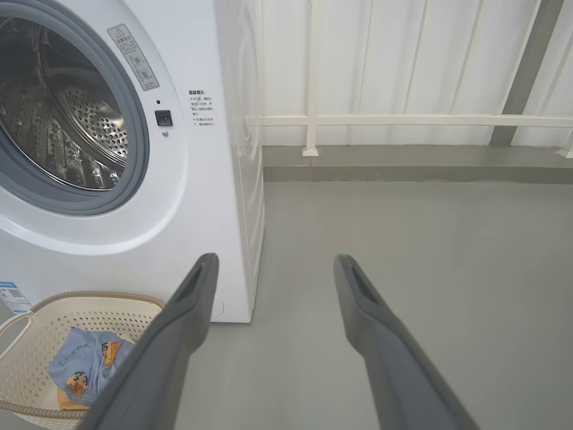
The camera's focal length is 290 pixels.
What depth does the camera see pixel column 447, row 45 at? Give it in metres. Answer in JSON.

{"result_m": 1.195}

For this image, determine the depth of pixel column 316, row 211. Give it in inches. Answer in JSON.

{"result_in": 43.1}

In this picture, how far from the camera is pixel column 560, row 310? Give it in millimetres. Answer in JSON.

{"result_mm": 702}

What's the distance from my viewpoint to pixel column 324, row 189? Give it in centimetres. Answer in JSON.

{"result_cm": 124.1}

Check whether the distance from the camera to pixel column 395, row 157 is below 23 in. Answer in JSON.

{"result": false}

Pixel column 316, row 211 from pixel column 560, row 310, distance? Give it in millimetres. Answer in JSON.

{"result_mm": 713}

